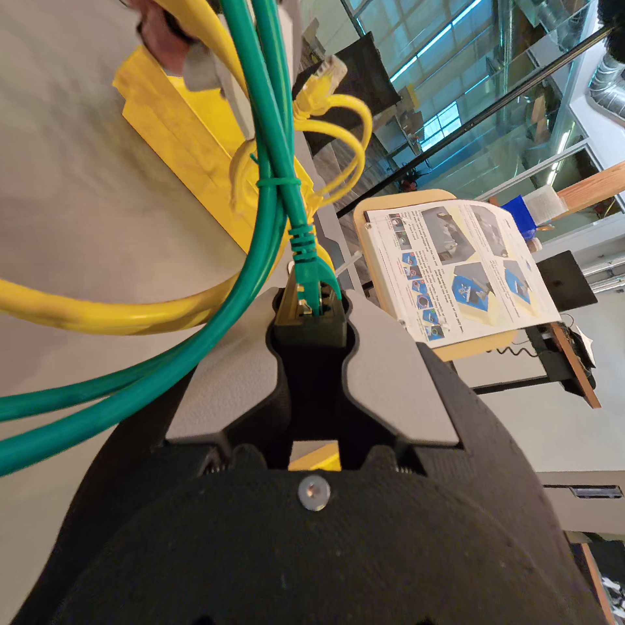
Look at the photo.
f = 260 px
**If I'm looking through this camera, how far away is the surface at (x=519, y=161), in cm? Return JSON.**
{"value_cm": 422.6}

**Measured from the camera, is the surface at (x=129, y=377) farther than the surface at (x=338, y=153)? Return JSON.**
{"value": false}

**Are the camera and the surface at (x=501, y=140) separated by more than 850 cm? Return JSON.**
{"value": false}

**Compute the depth of the surface at (x=417, y=388) in camera coordinates. (Unit: cm) Return JSON.**
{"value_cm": 7.5}

